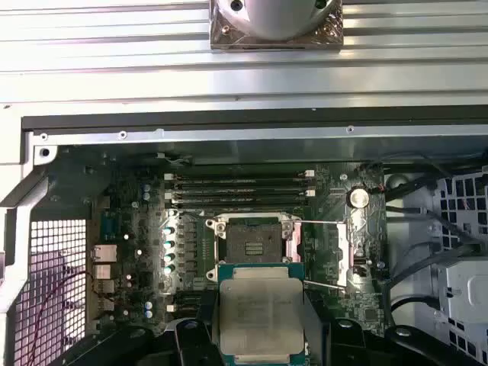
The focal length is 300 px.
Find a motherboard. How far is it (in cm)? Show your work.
Position in the image: (170, 221)
Opposite edges: (93, 247), (386, 249)
Size in pixels = sqrt((386 - 93)^2 + (249 - 247)^2) = 293 px
True size: about 30.1 cm
Distance = focal length * true size / size in pixels = 300 * 30.1 / 293 = 30.8 cm
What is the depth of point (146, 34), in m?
0.371
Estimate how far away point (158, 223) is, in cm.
32.7
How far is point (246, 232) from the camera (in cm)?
32.2
